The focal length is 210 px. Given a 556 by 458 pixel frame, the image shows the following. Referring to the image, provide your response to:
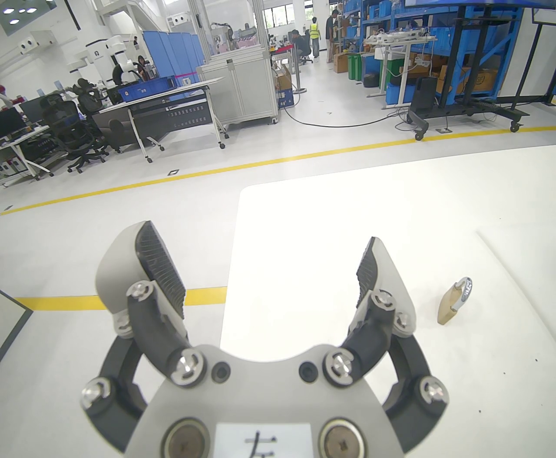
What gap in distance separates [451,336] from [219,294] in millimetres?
1091

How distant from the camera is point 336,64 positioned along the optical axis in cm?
504.1

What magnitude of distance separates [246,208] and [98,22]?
21.575ft

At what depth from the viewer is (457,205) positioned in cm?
37.1

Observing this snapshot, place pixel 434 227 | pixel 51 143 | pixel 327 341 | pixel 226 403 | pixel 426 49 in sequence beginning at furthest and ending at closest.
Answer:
pixel 51 143 → pixel 426 49 → pixel 434 227 → pixel 327 341 → pixel 226 403

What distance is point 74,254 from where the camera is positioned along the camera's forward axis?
171.8 cm

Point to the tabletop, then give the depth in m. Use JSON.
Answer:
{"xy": [325, 217], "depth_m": 0.407}

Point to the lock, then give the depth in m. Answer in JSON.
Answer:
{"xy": [452, 304], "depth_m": 0.227}

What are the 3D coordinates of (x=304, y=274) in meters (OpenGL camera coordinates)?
(0.053, -0.071, -0.327)

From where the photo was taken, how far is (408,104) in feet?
8.496

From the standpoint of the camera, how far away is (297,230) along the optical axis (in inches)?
15.52

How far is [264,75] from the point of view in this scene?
8.971 ft

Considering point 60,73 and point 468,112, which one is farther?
point 60,73

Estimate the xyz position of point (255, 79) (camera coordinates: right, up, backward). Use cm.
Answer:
(-20.3, 204.3, -276.7)

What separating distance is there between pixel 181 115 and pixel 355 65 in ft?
12.243

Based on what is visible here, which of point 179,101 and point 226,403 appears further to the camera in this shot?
point 179,101

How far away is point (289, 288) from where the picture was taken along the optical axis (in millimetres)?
314

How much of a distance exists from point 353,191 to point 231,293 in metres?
0.328

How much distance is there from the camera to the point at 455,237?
1.064ft
